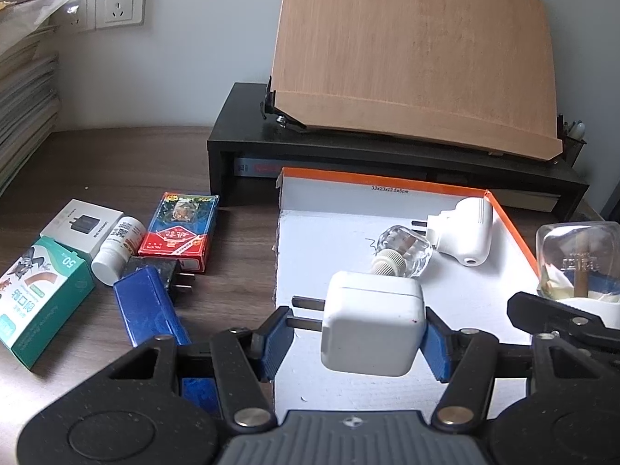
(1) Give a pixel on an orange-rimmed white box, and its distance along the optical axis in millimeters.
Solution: (505, 223), 336 mm
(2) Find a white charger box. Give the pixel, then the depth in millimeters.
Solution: (83, 228), 239 mm
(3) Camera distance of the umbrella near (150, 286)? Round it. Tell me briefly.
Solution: I'd need a view that shows the umbrella, and this one doesn't.
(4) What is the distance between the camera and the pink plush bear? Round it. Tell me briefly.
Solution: I don't see any pink plush bear in this image.
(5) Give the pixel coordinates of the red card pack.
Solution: (182, 232)
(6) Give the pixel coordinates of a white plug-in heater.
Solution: (466, 232)
